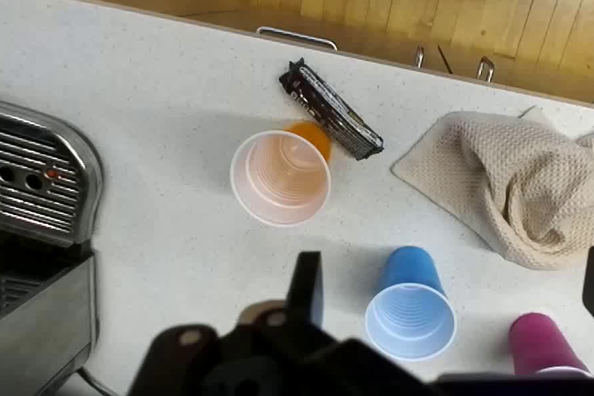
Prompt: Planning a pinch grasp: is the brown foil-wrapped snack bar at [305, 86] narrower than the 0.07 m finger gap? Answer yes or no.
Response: Yes.

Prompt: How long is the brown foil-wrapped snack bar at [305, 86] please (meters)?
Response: Approx. 0.120 m.

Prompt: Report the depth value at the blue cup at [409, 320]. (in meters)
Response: Approx. 0.521 m.

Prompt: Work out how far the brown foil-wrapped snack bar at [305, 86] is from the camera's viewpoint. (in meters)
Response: Approx. 0.497 m.

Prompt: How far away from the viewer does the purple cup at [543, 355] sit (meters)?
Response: Approx. 0.536 m.

